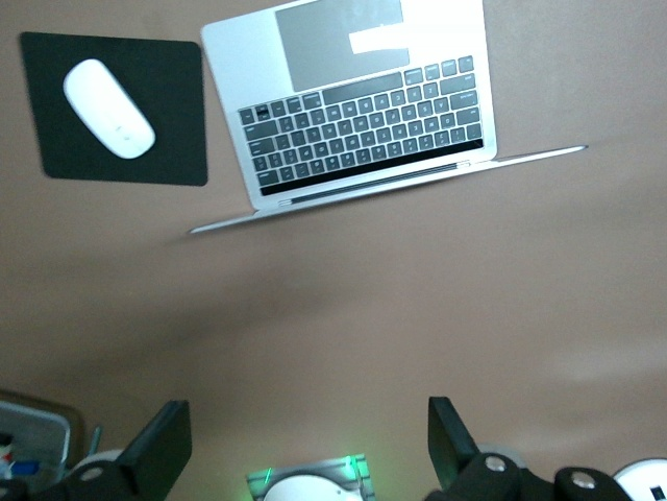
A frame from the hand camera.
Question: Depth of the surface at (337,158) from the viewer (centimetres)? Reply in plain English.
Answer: It's roughly 48.2 centimetres from the lens.

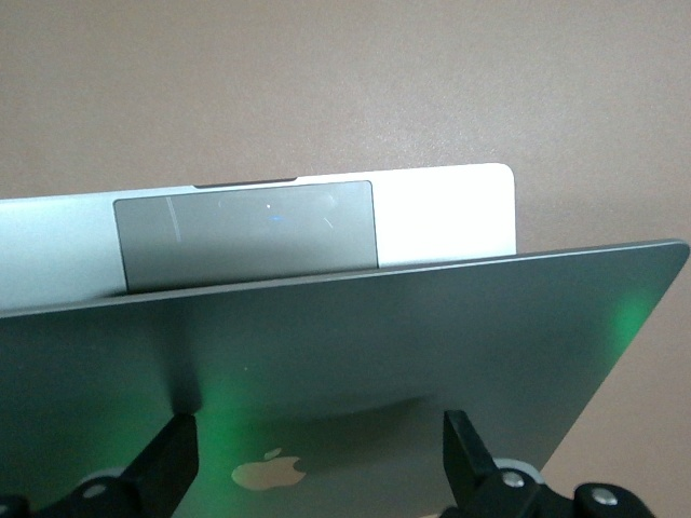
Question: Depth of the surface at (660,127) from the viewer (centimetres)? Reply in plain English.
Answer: It's roughly 26.2 centimetres from the lens.

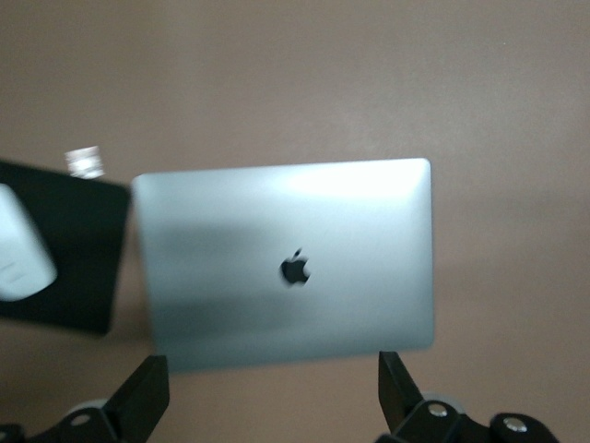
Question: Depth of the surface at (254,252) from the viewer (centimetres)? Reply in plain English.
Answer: It's roughly 37.2 centimetres from the lens.

